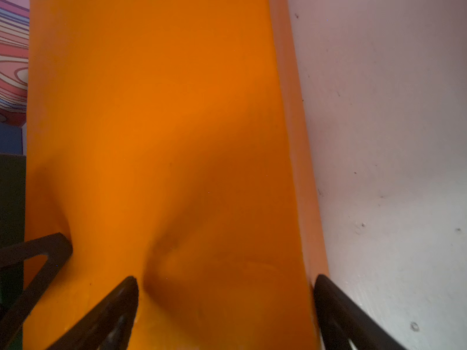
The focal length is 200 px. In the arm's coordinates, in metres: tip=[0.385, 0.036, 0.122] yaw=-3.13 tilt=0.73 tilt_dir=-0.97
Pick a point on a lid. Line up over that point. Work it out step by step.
Lid: at (153, 106)
Spot straight below the gripper: (229, 286)
Offset right in the picture ≈ -0.036 m
Offset up in the picture ≈ 0.084 m
Picture right, in the arm's axes = (cos(yaw), sin(yaw)) = (cos(-3.13), sin(-3.13)) = (-1.000, -0.012)
Picture up, in the arm's axes = (-sin(yaw), cos(yaw)) = (0.012, -1.000)
Move = offset right × picture right + offset up × picture up = -0.036 × (-1.000, -0.012) + 0.084 × (0.012, -1.000) = (0.037, -0.084) m
Target = tip + move = (0.385, 0.036) + (0.037, -0.084) = (0.422, -0.048) m
Length of the move = √(0.037² + (-0.084)²) = 0.092 m
Already lined up (within 0.02 m)? 0.092 ≥ 0.02, so no
